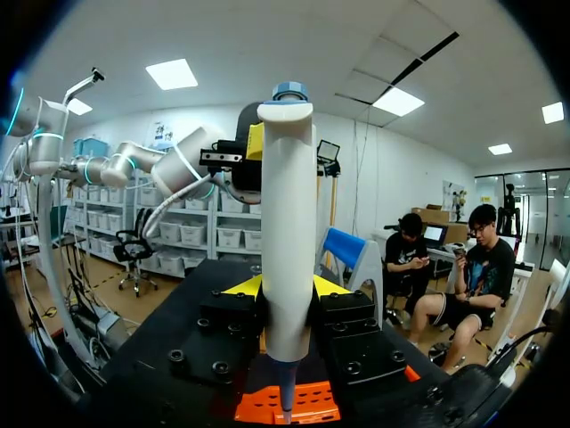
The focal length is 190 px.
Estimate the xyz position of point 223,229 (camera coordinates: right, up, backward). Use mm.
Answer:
(-752, -249, -2063)

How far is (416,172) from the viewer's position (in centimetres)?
305.9

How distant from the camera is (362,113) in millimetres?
2607

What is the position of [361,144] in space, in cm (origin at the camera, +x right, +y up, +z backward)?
(122.1, 107.4, -287.6)

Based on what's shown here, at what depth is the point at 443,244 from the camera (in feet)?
4.98

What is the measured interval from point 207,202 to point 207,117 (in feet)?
4.78

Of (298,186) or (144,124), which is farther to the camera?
(144,124)

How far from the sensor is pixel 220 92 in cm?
221.4

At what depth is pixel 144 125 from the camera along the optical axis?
2341 millimetres

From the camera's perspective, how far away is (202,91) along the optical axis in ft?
6.98

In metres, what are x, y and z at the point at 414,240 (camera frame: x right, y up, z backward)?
(1.093, -0.281, -1.350)

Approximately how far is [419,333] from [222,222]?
2.46 m

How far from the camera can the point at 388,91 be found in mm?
1837

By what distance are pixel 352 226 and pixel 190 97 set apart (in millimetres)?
3252

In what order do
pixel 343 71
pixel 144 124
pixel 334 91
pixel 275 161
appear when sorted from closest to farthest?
pixel 275 161, pixel 343 71, pixel 334 91, pixel 144 124

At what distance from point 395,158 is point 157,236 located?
4.05 m

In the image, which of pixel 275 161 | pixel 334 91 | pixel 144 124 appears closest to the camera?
pixel 275 161

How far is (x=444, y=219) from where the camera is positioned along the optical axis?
109.56 inches

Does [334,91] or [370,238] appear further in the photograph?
[370,238]

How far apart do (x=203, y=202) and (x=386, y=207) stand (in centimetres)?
284.9

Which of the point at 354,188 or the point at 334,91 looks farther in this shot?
the point at 354,188

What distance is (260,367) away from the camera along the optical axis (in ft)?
0.91

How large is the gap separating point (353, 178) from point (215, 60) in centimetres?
256.4
